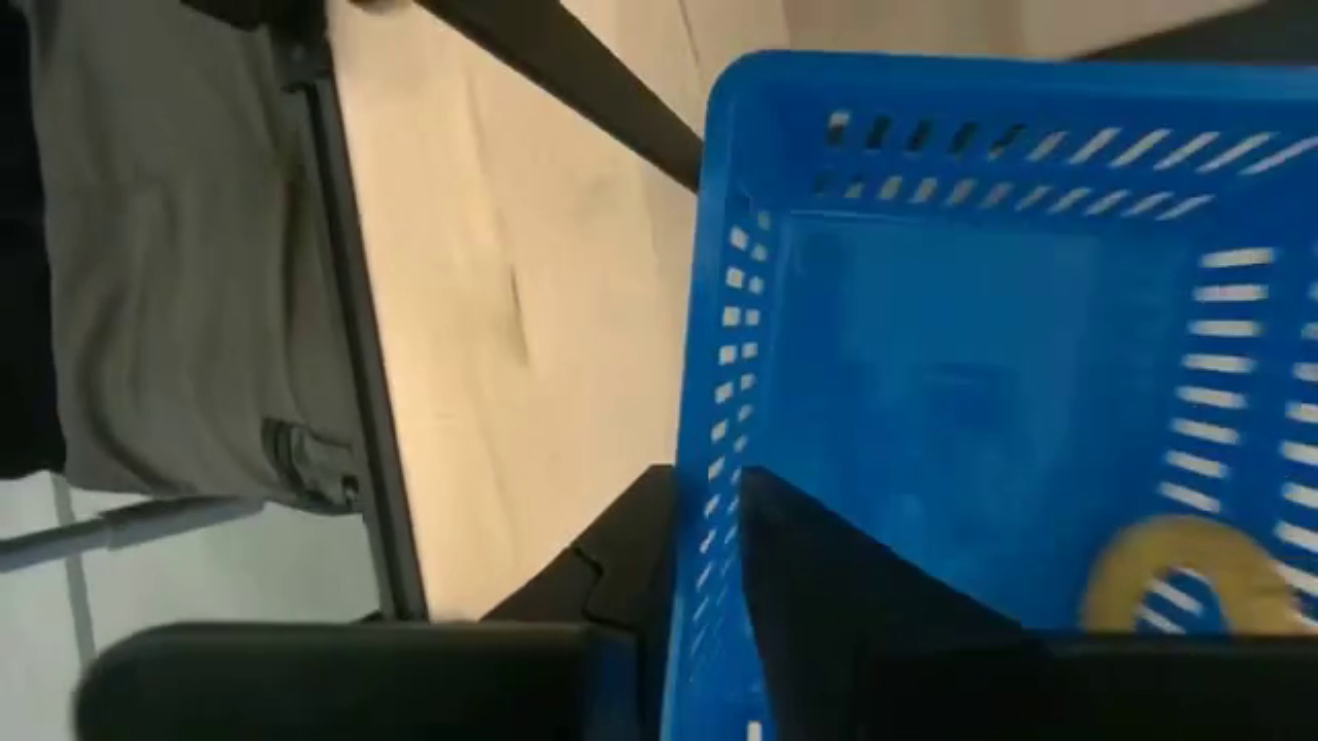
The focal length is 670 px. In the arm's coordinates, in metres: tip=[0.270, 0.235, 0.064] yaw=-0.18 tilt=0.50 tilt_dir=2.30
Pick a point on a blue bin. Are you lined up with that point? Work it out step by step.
Blue bin: pixel (1003, 328)
Going straight down, the gripper lands at: (785, 443)
Gap right in the image ≈ 0.045 m
Gap up in the image ≈ 0.026 m
Image right, in the arm's axes = (cos(yaw), sin(yaw)) = (cos(-0.18), sin(-0.18)) = (0.984, -0.179)
Image up, in the arm's axes = (-sin(yaw), cos(yaw)) = (0.179, 0.984)
Move = gap right × image right + gap up × image up = 0.045 × (0.984, -0.179) + 0.026 × (0.179, 0.984) = (0.049, 0.018) m
Target = tip + move = (0.270, 0.235) + (0.049, 0.018) = (0.319, 0.253) m
Distance to move = √(0.049² + 0.018²) = 0.052 m
Lined up (within 0.02 m)? 0.052 ≥ 0.02, so no
